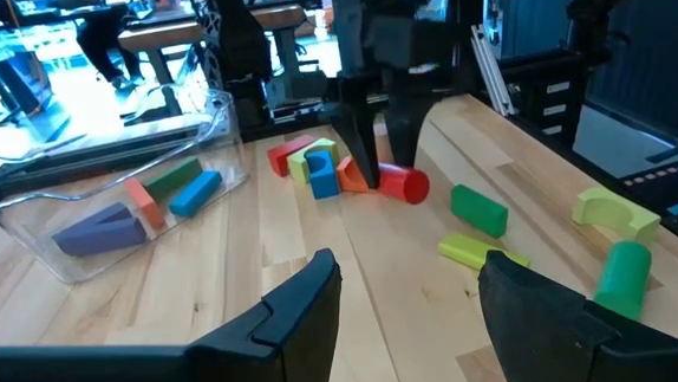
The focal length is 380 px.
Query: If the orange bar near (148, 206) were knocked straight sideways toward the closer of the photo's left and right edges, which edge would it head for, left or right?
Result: Left
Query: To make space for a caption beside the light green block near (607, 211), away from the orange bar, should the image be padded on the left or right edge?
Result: Right
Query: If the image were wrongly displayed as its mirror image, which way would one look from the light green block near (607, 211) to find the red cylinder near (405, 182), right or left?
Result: Right
